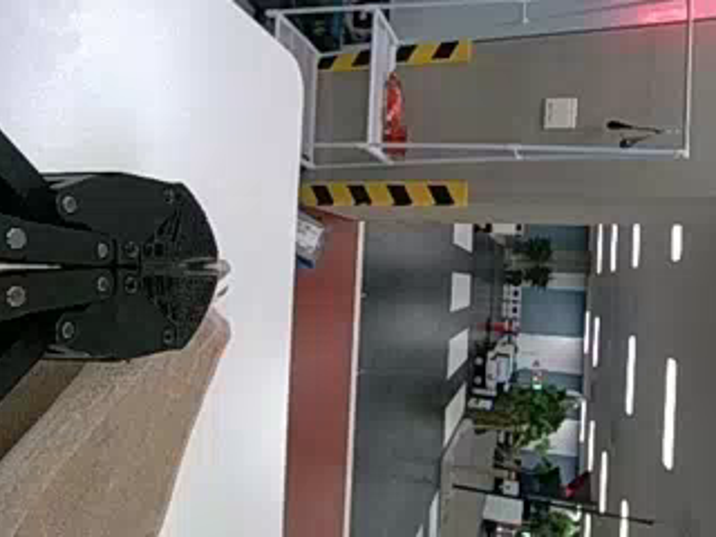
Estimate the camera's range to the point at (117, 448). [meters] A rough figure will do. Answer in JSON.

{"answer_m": 0.3}

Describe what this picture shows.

A sideways view shows a black gripper and a tan-brown object over a white tabletop, with a large indoor space behind containing a metal frame, plants and bright ceiling lights.

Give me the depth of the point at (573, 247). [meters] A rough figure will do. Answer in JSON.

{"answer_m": 13.1}

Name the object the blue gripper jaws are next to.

The gripper jaws are black, not blue, and they are next to a tan-brown object on the white surface.

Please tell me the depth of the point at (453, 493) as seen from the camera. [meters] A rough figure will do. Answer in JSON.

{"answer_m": 6.5}

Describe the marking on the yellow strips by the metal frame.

Black diagonal stripes

